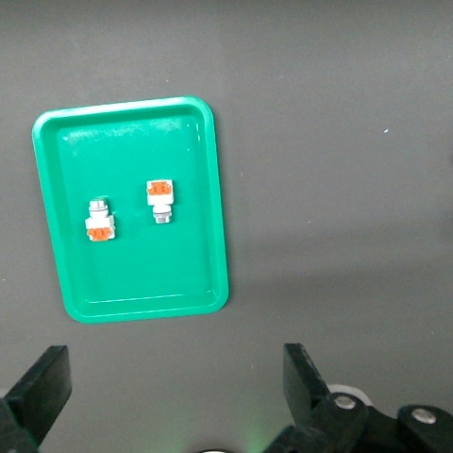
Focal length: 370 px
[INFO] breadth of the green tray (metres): 0.263
